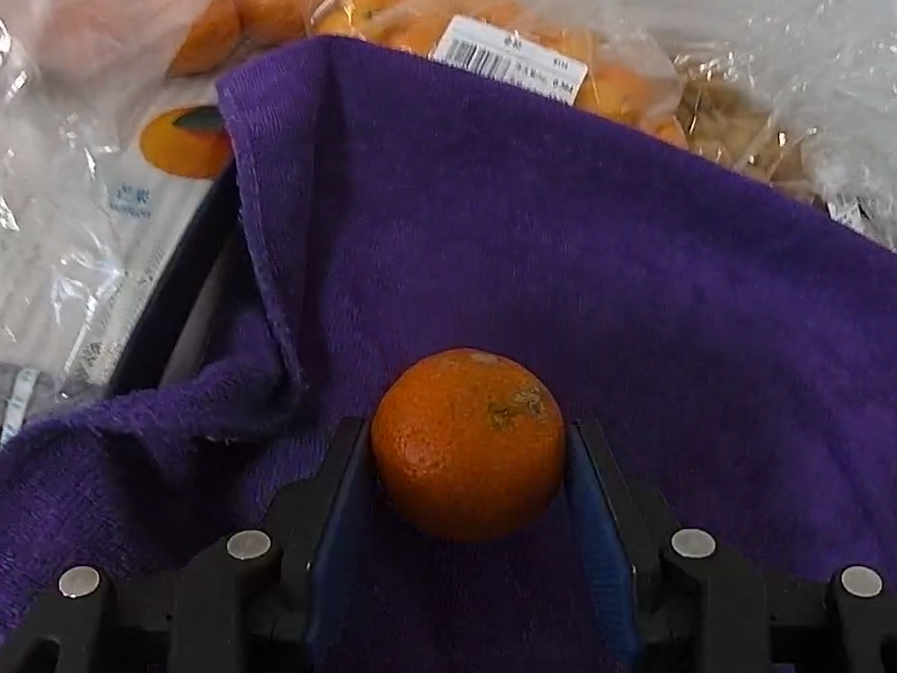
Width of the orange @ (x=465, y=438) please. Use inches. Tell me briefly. The orange @ (x=465, y=438) is approximately 1.5 in in width.
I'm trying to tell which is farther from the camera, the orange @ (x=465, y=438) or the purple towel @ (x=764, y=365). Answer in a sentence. From the camera's viewpoint, the farther of the orange @ (x=465, y=438) and the purple towel @ (x=764, y=365) is the purple towel.
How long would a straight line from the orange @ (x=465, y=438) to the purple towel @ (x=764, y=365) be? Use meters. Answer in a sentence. A straight line from the orange @ (x=465, y=438) to the purple towel @ (x=764, y=365) would be 0.140 m long.
